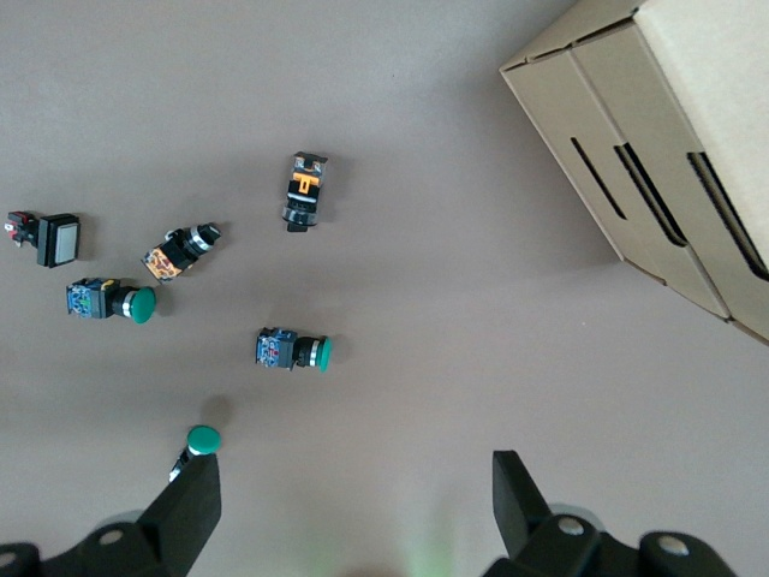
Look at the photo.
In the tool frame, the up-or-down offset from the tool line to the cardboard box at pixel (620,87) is 6.3 inches up.
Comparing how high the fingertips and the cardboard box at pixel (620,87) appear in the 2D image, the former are lower.
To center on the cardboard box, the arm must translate right.
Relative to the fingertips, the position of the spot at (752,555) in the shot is lower.
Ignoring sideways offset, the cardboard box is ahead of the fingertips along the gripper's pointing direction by 4.2 inches.
